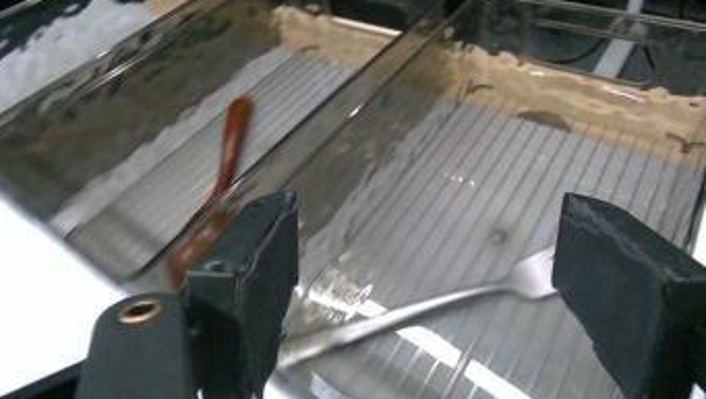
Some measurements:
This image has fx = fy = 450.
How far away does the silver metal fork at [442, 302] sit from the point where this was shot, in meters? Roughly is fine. 0.23 meters.
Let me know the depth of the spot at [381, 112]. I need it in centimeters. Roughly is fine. 25 centimeters.
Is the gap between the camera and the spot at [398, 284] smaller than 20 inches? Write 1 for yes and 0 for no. 1
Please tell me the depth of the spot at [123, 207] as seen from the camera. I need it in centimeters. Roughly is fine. 32 centimeters.
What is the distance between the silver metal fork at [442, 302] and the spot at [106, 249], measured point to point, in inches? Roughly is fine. 9 inches.
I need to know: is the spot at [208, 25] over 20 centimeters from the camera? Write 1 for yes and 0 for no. 1
